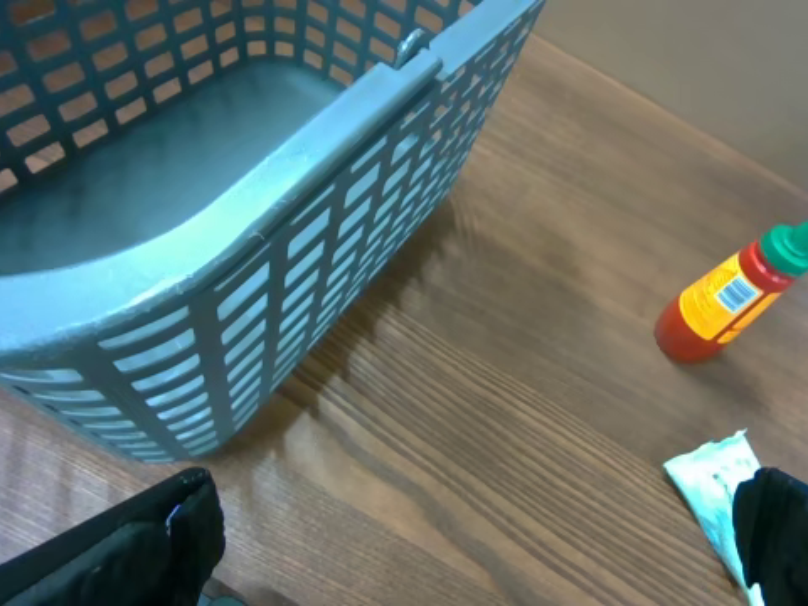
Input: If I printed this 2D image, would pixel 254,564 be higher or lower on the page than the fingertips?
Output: lower
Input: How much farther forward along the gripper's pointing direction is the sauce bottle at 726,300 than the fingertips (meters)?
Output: roughly 0.328 meters
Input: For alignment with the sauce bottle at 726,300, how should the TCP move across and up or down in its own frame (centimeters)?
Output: 19.4 centimeters right; 12.0 centimeters down
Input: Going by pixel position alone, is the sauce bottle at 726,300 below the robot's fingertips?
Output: no
